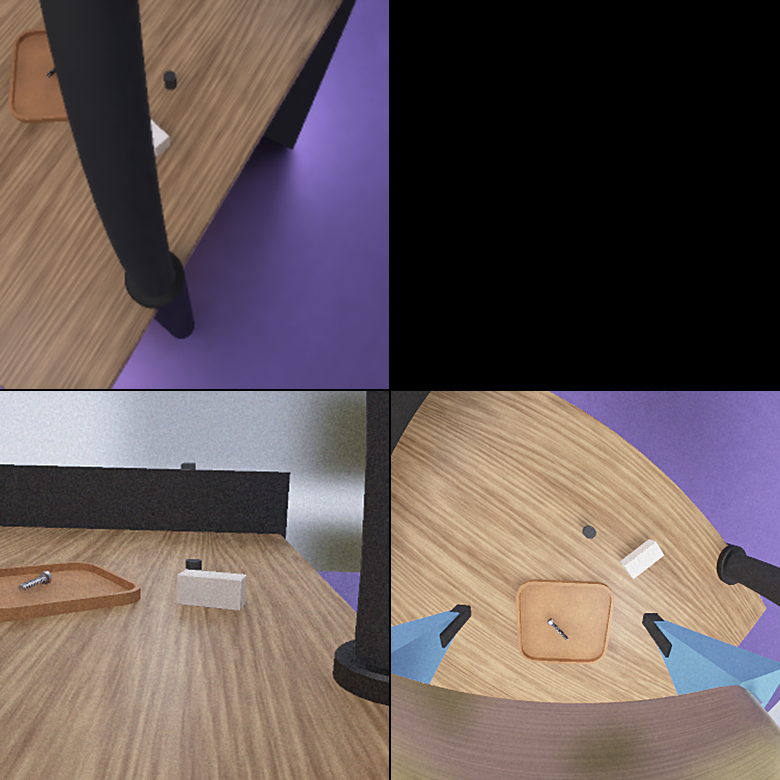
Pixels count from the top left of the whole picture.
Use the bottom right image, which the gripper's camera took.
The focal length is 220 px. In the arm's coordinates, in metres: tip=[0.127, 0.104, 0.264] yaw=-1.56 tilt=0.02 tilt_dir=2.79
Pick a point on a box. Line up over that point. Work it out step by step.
Box: pixel (642, 558)
Spot straight below the gripper: (561, 542)
Error right in the image: about 0.141 m
Error up in the image: about -0.014 m
Image right, in the arm's axes = (cos(yaw), sin(yaw)) = (cos(-1.56), sin(-1.56)) = (0.011, -1.000)
Image up, in the arm's axes = (-sin(yaw), cos(yaw)) = (1.000, 0.011)
Move = error right * image right + error up * image up = 0.141 * (0.011, -1.000) + (-0.014) * (1.000, 0.011) = (-0.012, -0.141) m
New position = tip + move = (0.127, 0.104) + (-0.012, -0.141) = (0.115, -0.037) m
Length of the move = sqrt((-0.012)^2 + (-0.141)^2) = 0.142 m
Lined up to begin with (within 0.02 m)? 0.142 >= 0.02, so no
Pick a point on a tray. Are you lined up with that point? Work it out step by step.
Tray: pixel (570, 614)
Spot straight below the gripper: (561, 542)
Error right in the image: about 0.024 m
Error up in the image: about -0.139 m
Image right, in the arm's axes = (cos(yaw), sin(yaw)) = (cos(-1.56), sin(-1.56)) = (0.011, -1.000)
Image up, in the arm's axes = (-sin(yaw), cos(yaw)) = (1.000, 0.011)
Move = error right * image right + error up * image up = 0.024 * (0.011, -1.000) + (-0.139) * (1.000, 0.011) = (-0.139, -0.026) m
New position = tip + move = (0.127, 0.104) + (-0.139, -0.026) = (-0.012, 0.078) m
Length of the move = sqrt((-0.139)^2 + (-0.026)^2) = 0.141 m
Lined up (within 0.02 m)? 0.141 >= 0.02, so no
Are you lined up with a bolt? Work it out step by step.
Bolt: pixel (556, 627)
Spot straight below the gripper: (561, 542)
Error right in the image: about -0.003 m
Error up in the image: about -0.165 m
Image right, in the arm's axes = (cos(yaw), sin(yaw)) = (cos(-1.56), sin(-1.56)) = (0.011, -1.000)
Image up, in the arm's axes = (-sin(yaw), cos(yaw)) = (1.000, 0.011)
Move = error right * image right + error up * image up = -0.003 * (0.011, -1.000) + (-0.165) * (1.000, 0.011) = (-0.165, 0.001) m
New position = tip + move = (0.127, 0.104) + (-0.165, 0.001) = (-0.038, 0.105) m
Length of the move = sqrt((-0.165)^2 + 0.001^2) = 0.165 m
Lined up (within 0.02 m)? 0.165 >= 0.02, so no
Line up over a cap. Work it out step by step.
Cap: pixel (589, 532)
Spot straight below the gripper: (561, 542)
Error right in the image: about 0.045 m
Error up in the image: about 0.024 m
Image right, in the arm's axes = (cos(yaw), sin(yaw)) = (cos(-1.56), sin(-1.56)) = (0.011, -1.000)
Image up, in the arm's axes = (-sin(yaw), cos(yaw)) = (1.000, 0.011)
Move = error right * image right + error up * image up = 0.045 * (0.011, -1.000) + 0.024 * (1.000, 0.011) = (0.024, -0.045) m
New position = tip + move = (0.127, 0.104) + (0.024, -0.045) = (0.151, 0.059) m
Length of the move = sqrt(0.024^2 + (-0.045)^2) = 0.051 m
Lined up to begin with (within 0.02 m)? 0.051 >= 0.02, so no
